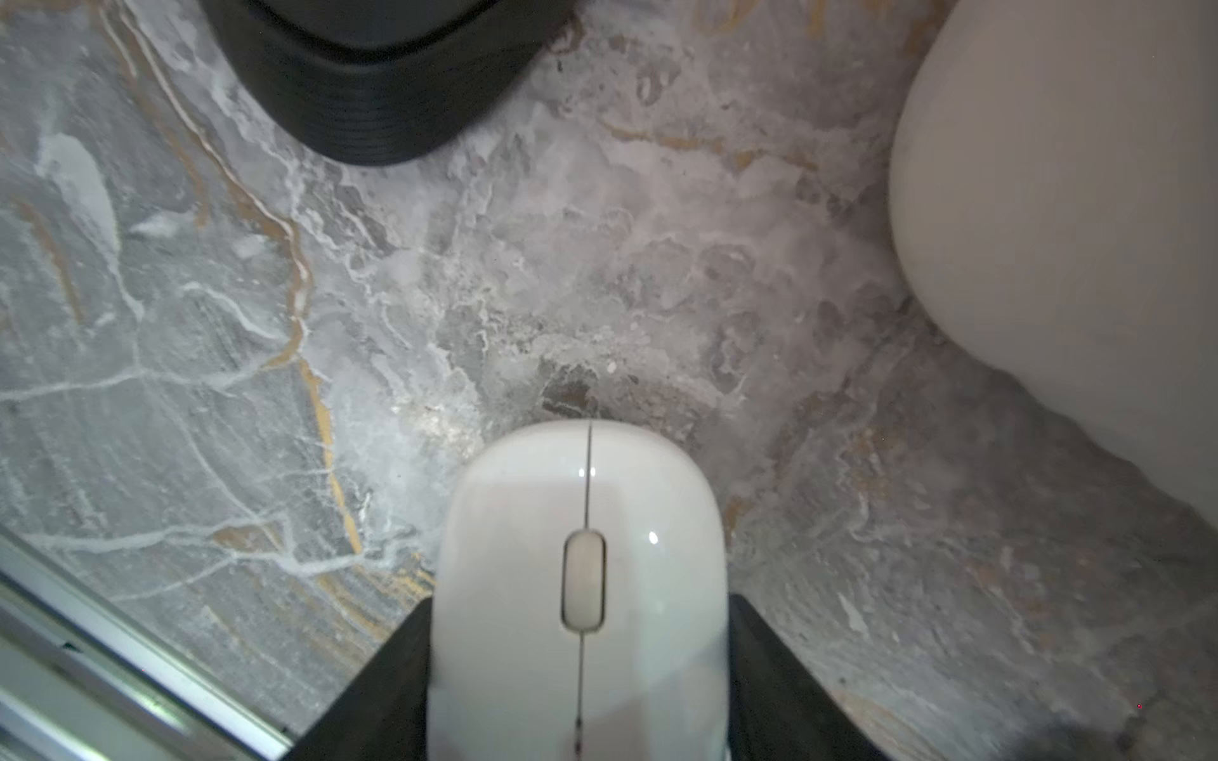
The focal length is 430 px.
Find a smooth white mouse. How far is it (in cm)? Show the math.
Position in the image: (581, 600)
Opposite edges: (436, 590), (726, 590)
Size in the image = 726 - 436 = 290 px
Physical size ≈ 5.3 cm
Distance from the camera = focal length × physical size / size in the image = 430 × 5.3 / 290 = 7.9 cm
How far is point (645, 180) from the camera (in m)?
0.095
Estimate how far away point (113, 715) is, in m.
0.124
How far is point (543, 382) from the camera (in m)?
0.103
